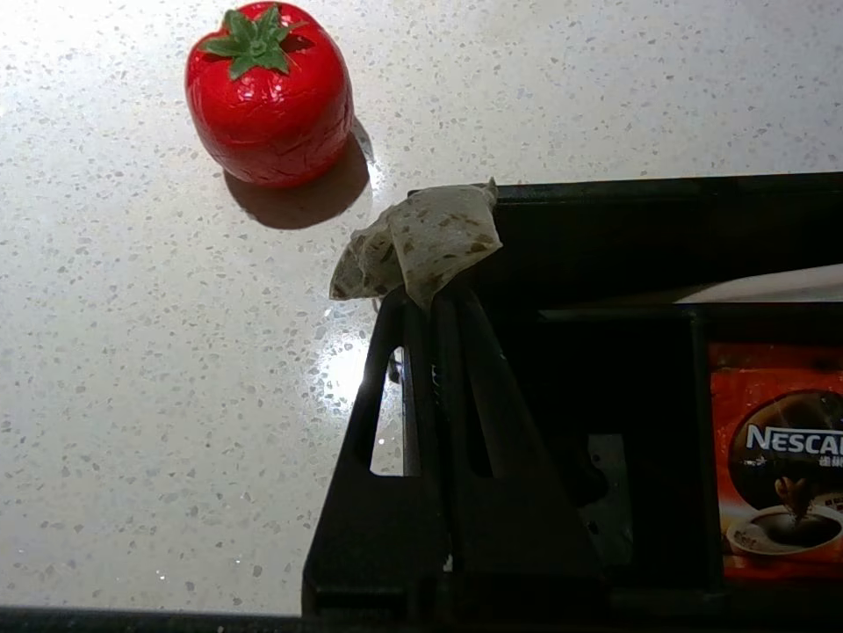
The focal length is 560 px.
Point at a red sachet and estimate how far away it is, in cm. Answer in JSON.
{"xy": [816, 462], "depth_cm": 17.2}
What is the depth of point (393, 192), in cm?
27.2
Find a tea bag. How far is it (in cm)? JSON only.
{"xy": [419, 241], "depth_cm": 11.0}
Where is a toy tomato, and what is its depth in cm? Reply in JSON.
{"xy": [270, 91], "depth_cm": 22.5}
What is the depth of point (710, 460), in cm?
15.0
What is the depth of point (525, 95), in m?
0.28
